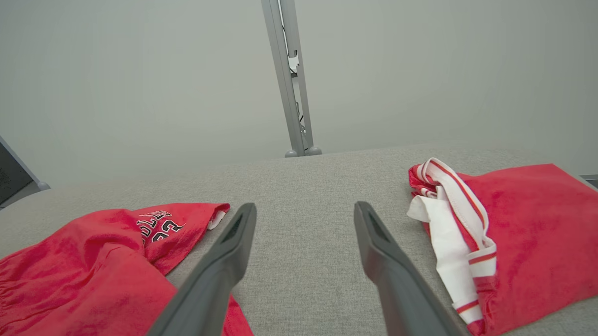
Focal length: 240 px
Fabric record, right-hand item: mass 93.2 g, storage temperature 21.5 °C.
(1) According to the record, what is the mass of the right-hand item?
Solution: 93.2 g
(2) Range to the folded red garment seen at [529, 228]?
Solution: Depth: 21.1 cm.
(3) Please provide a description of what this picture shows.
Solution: The picture shows two gripper fingers above a grey surface, with a piece of red fabric lying on each side and an upright metal post at the far edge.
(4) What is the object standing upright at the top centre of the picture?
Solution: It is a metal post.
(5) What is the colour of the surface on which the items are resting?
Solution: The surface is grey.
